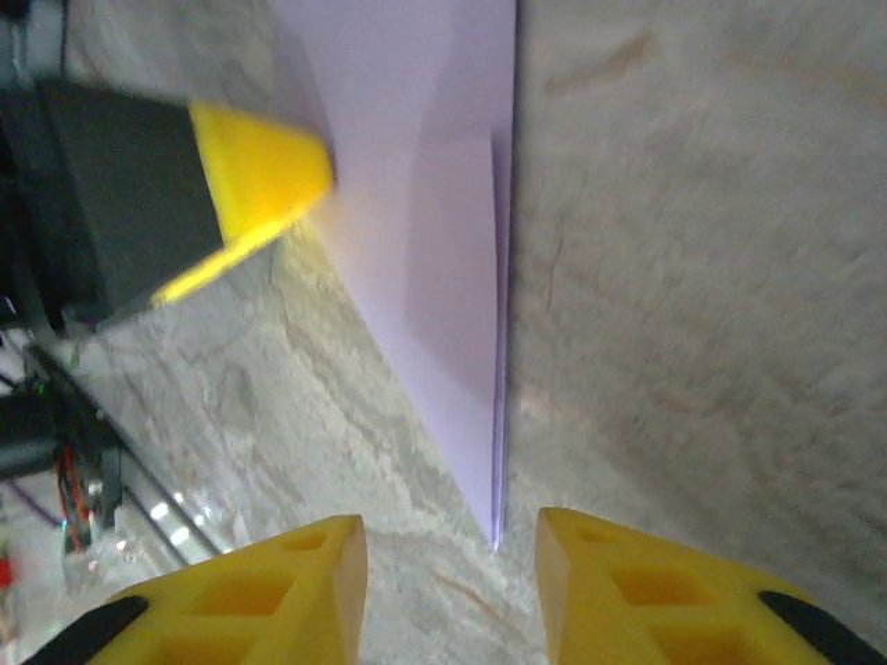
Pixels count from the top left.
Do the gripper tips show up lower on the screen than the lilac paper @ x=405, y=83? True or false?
True
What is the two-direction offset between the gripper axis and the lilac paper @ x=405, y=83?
0.4 in to the left and 2.8 in up
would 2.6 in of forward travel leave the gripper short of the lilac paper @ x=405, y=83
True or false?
True
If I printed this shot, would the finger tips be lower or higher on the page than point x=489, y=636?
Higher
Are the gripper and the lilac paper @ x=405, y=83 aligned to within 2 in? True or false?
False
